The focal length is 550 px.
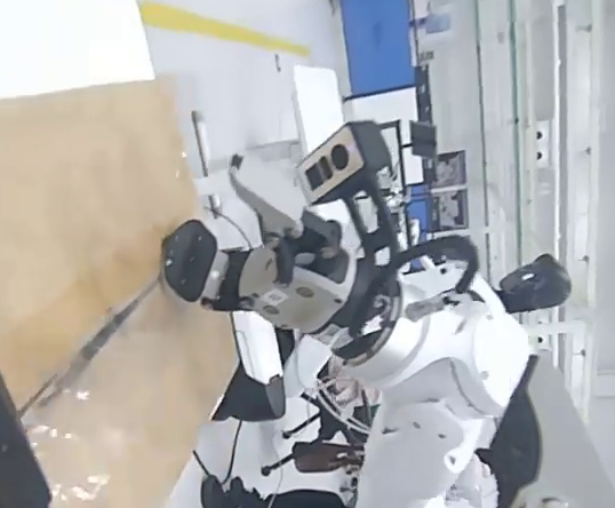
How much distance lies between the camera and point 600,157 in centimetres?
638.6

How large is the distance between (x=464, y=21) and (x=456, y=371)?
22.503ft

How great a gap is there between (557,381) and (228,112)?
3.082 m

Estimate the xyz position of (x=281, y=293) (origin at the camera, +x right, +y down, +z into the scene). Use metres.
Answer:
(-0.016, 0.025, 0.349)

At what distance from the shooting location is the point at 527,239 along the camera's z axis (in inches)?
271.41

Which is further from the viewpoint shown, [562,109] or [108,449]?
[562,109]

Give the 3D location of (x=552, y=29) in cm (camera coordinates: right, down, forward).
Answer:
(258.1, -236.4, 635.9)

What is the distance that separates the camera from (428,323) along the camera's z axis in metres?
0.370

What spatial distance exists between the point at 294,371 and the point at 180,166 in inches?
76.40

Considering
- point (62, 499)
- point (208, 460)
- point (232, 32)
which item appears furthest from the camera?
point (232, 32)

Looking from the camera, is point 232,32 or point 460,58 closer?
point 232,32

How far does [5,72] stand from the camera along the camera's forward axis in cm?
46.4

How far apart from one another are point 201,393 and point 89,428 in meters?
0.142

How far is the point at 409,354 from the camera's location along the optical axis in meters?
0.372

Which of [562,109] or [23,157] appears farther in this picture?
[562,109]

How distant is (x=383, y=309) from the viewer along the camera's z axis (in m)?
0.362

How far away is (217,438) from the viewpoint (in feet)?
8.029

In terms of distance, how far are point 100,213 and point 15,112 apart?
0.069 m

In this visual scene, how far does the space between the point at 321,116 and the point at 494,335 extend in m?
1.653

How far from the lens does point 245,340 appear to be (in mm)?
2035

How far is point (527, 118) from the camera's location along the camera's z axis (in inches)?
260.42

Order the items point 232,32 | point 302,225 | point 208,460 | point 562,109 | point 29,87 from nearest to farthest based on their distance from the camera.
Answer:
point 302,225
point 29,87
point 208,460
point 232,32
point 562,109

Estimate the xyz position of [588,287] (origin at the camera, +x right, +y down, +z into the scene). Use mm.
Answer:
(3213, 405, 6586)
